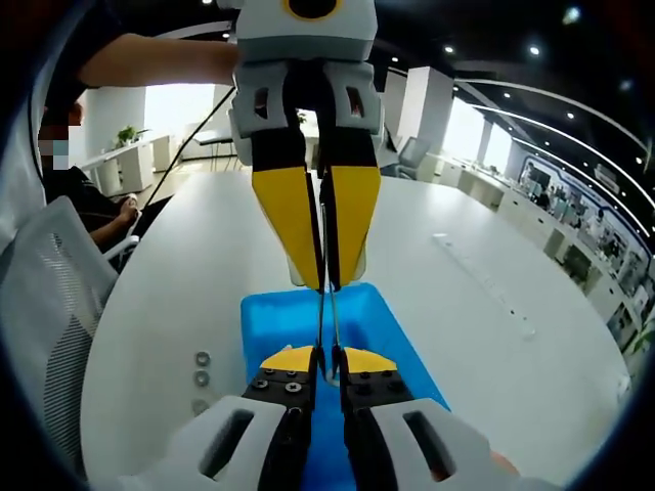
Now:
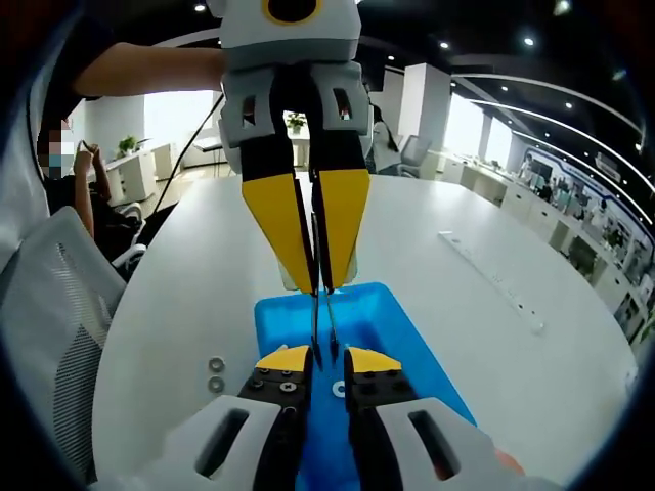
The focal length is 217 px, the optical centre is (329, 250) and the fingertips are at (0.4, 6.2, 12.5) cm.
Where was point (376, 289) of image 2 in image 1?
[365, 290]
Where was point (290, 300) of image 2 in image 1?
[278, 297]
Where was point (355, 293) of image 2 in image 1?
[346, 293]
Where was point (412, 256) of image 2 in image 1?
[406, 257]
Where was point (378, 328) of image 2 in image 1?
[366, 330]
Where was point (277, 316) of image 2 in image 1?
[264, 313]
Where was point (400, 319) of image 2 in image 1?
[388, 321]
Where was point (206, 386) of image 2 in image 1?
[192, 380]
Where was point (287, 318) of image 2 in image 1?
[273, 315]
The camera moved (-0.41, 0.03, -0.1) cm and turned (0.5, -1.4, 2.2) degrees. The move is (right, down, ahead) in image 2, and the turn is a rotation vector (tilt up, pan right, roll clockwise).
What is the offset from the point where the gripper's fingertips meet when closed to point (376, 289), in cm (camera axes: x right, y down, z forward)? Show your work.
Same point in image 1: (365, 290)
Lens distortion: small
Without the rotation = (365, 290) rotated by (-0.5, 1.4, -2.2) degrees = (372, 291)
Disparity in x = 372 − 376 = -4 px, too small to triangulate
Depth ≈ 19.9 cm
Right of the camera ≈ 4.4 cm
Down from the camera ≈ 3.7 cm
Offset = (right, down, depth) − fingertips = (4.4, 3.7, 19.9) − (0.4, 6.2, 12.5) = (4.0, -2.5, 7.4) cm
Would closing now pinch that exact spot? no
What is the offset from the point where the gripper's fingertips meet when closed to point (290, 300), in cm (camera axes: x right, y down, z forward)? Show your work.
Same point in image 1: (278, 297)
Lens distortion: small
Without the rotation = (278, 297) rotated by (-0.5, 1.4, -2.2) degrees = (285, 301)
Disparity in x = 285 − 290 = -5 px, too small to triangulate
Depth ≈ 17.5 cm
Right of the camera ≈ -3.3 cm
Down from the camera ≈ 4.1 cm
Offset = (right, down, depth) − fingertips = (-3.3, 4.1, 17.5) − (0.4, 6.2, 12.5) = (-3.7, -2.1, 5.0) cm
Would closing now pinch that exact spot? no
